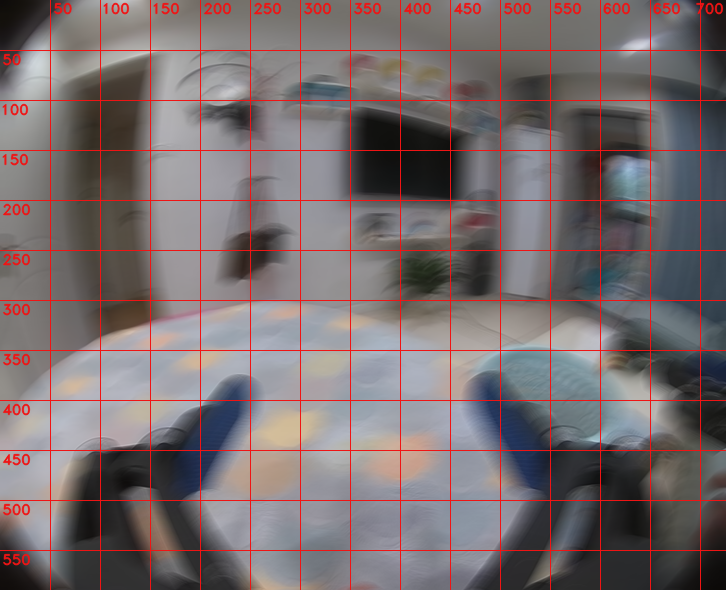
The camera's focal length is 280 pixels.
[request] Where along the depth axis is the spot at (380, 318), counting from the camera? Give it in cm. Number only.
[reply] 208.1
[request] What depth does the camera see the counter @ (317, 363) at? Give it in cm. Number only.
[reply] 29.1
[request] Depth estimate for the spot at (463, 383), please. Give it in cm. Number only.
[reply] 26.0
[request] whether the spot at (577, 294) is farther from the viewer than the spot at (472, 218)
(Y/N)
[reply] Y.
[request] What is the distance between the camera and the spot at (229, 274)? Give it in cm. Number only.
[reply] 134.0
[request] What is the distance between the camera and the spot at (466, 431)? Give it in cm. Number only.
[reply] 20.4
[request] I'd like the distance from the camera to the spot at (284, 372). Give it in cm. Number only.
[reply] 27.3
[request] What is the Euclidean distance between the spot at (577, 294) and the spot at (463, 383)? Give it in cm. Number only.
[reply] 356.1
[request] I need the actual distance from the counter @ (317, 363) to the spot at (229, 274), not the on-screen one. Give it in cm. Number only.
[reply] 125.1
